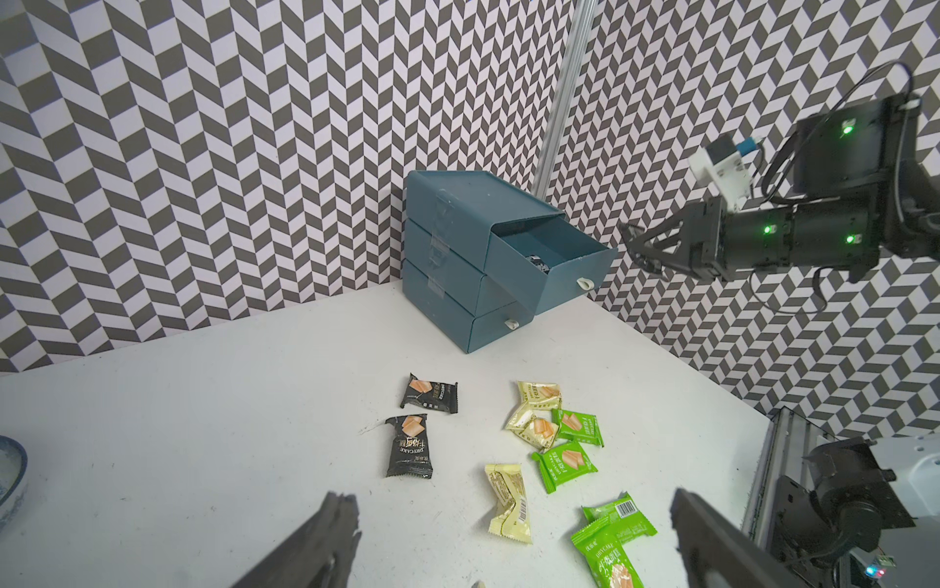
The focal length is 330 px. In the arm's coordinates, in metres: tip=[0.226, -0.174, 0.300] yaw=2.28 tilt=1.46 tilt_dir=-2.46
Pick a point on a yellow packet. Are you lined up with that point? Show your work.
Yellow packet: at (540, 395)
Going straight down, the gripper lands: below the image
Error right in the image: about 0.138 m
Error up in the image: about 0.319 m
Image right, in the arm's axes = (cos(yaw), sin(yaw)) = (cos(2.28), sin(2.28)) = (-0.651, 0.759)
Image up, in the arm's axes = (-sin(yaw), cos(yaw)) = (-0.759, -0.651)
Move = error right * image right + error up * image up = 0.138 * (-0.651, 0.759) + 0.319 * (-0.759, -0.651) = (-0.332, -0.103) m
Target = tip + move = (0.226, -0.174) + (-0.332, -0.103) = (-0.106, -0.277) m
Distance to move = sqrt((-0.332)^2 + (-0.103)^2) = 0.348 m
Lined up (within 0.02 m)? 0.348 >= 0.02, so no
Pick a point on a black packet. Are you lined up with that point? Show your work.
Black packet: at (409, 460)
Going straight down, the gripper lands: below the image
Error right in the image: about -0.043 m
Error up in the image: about 0.185 m
Image right, in the arm's axes = (cos(yaw), sin(yaw)) = (cos(2.28), sin(2.28)) = (-0.651, 0.759)
Image up, in the arm's axes = (-sin(yaw), cos(yaw)) = (-0.759, -0.651)
Move = error right * image right + error up * image up = -0.043 * (-0.651, 0.759) + 0.185 * (-0.759, -0.651) = (-0.112, -0.153) m
Target = tip + move = (0.226, -0.174) + (-0.112, -0.153) = (0.114, -0.327) m
Distance to move = sqrt((-0.112)^2 + (-0.153)^2) = 0.190 m
Lined up (within 0.02 m)? 0.190 >= 0.02, so no
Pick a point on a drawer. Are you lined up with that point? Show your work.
Drawer: at (471, 288)
Going straight down, the gripper lands: below the image
Error right in the image: about 0.004 m
Error up in the image: about 0.396 m
Image right, in the arm's axes = (cos(yaw), sin(yaw)) = (cos(2.28), sin(2.28)) = (-0.651, 0.759)
Image up, in the arm's axes = (-sin(yaw), cos(yaw)) = (-0.759, -0.651)
Move = error right * image right + error up * image up = 0.004 * (-0.651, 0.759) + 0.396 * (-0.759, -0.651) = (-0.303, -0.255) m
Target = tip + move = (0.226, -0.174) + (-0.303, -0.255) = (-0.077, -0.429) m
Distance to move = sqrt((-0.303)^2 + (-0.255)^2) = 0.396 m
Lined up (within 0.02 m)? 0.396 >= 0.02, so no
